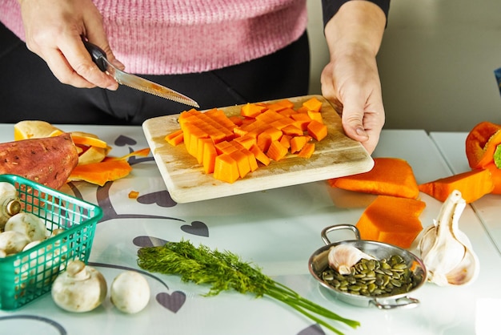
how far away is the white mushroom at 79,288 from the camera in this shot
Measure in feet.
3.3 feet.

how far away is the small metal saucepan at 376,253 from the camera in this shot
Measure in feet.
3.6 feet.

how far away is the spot at pixel 245,140 from the camera in this shot
Measure in feet.
4.0 feet.

how far away is the spot at pixel 218,144 from the camera in this shot
Measure in feet.
3.9 feet.

